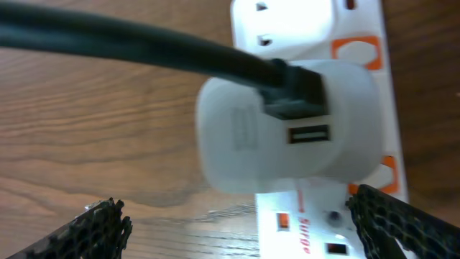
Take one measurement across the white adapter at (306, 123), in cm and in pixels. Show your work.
Actual size ≈ 6.4 cm
Edge pixels: (198, 137), (380, 114)
Size in pixels = √((380 − 198)² + (137 − 114)²) = 183 px
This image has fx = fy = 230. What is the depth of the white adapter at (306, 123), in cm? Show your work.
Depth = focal length × actual size ÷ size in pixels = 230 × 6.4 ÷ 183 = 8.0 cm
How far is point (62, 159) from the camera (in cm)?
21.3
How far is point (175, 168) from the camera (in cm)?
16.5
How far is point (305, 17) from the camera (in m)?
0.105
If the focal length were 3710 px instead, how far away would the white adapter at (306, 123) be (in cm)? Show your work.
Depth = focal length × actual size ÷ size in pixels = 3710 × 6.4 ÷ 183 = 129.7 cm
